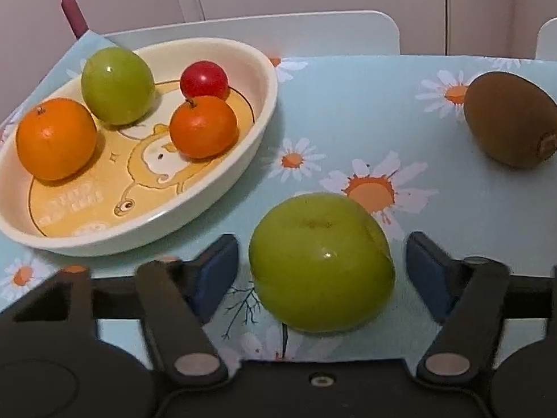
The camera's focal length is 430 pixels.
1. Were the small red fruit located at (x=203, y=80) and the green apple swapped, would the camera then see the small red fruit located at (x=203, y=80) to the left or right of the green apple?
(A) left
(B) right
(B)
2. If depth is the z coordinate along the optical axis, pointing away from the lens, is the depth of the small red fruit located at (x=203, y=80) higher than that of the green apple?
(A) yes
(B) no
(A)
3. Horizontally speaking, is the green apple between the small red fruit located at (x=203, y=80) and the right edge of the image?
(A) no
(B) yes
(B)
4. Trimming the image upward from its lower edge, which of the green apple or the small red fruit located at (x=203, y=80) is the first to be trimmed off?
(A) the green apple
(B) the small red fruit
(A)
